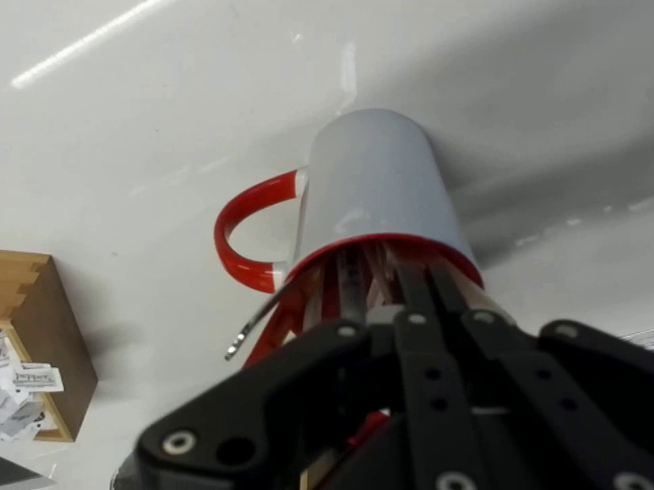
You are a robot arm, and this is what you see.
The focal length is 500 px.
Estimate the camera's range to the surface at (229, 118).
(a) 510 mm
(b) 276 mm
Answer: b
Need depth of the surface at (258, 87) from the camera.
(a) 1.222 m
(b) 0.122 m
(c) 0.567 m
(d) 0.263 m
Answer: d
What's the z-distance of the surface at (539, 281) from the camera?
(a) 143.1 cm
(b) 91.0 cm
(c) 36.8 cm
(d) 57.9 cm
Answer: c
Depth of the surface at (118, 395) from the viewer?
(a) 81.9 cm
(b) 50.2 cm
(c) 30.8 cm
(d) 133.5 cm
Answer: b
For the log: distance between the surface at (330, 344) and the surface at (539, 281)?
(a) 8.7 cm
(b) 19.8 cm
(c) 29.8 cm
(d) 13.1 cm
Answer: c
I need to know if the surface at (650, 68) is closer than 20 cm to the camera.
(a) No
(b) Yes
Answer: a
